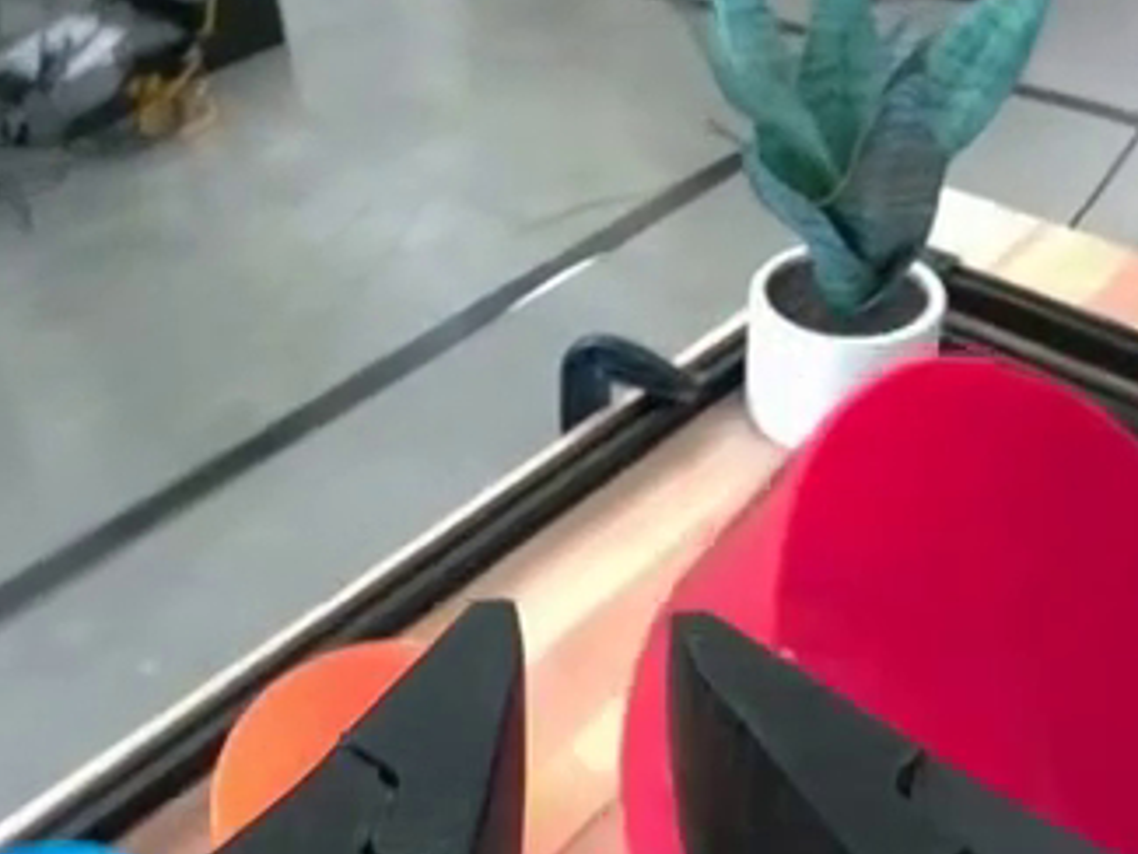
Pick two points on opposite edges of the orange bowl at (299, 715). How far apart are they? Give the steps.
Actual size ~ 8.9 cm
Edge pixels: (210, 807), (376, 641)
Size in pixels = sqrt((376 - 210)**2 + (807 - 641)**2) = 235 px
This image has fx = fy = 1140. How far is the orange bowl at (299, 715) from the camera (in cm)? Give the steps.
Distance = focal length * actual size / size in pixels = 1140 * 8.9 / 235 = 43.2 cm
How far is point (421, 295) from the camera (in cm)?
236.2
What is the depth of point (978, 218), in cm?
74.4
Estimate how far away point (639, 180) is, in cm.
266.1
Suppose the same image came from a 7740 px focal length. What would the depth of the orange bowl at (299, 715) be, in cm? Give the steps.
Distance = focal length * actual size / size in pixels = 7740 * 8.9 / 235 = 293.1 cm
